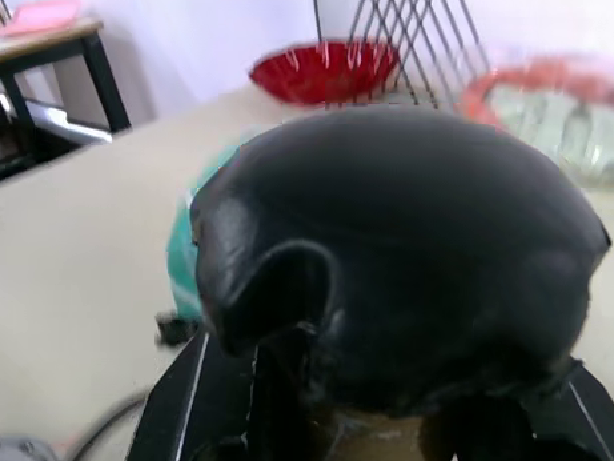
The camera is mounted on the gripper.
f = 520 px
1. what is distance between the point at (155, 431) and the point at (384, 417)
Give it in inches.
Taking depth into account, the point at (155, 431) and the point at (384, 417) are 1.1 inches apart.
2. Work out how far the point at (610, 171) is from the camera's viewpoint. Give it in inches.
The point at (610, 171) appears at a camera distance of 18.4 inches.
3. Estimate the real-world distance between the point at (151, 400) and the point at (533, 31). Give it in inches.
As the crow flies, the point at (151, 400) to the point at (533, 31) is 29.6 inches.
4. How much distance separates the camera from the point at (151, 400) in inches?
Measured from the camera, the point at (151, 400) is 2.5 inches away.
